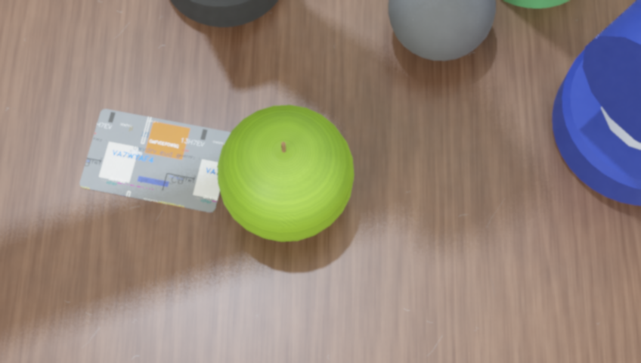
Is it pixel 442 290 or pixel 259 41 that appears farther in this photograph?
pixel 259 41

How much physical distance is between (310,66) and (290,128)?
0.103m

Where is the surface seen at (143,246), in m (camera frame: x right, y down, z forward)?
(-0.107, 0.040, 0.600)

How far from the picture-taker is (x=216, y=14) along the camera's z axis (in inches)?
24.80

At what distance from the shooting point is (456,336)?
58.3cm

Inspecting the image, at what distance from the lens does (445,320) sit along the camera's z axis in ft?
1.923

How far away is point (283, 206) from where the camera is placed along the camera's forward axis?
543mm

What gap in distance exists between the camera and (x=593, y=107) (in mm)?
594

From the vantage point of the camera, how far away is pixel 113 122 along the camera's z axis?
62.6 centimetres

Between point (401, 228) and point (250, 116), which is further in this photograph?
point (401, 228)

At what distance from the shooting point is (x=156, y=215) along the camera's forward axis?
60.7 centimetres

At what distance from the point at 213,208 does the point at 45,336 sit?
124 mm

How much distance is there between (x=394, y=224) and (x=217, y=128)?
127 millimetres

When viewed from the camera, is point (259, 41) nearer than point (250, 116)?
No

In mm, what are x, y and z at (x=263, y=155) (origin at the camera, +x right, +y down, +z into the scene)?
(-31, -14, 543)

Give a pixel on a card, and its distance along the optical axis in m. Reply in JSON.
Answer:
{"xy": [154, 160], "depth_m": 0.618}

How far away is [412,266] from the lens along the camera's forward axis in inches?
23.50

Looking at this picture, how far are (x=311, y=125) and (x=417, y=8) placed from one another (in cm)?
10.2
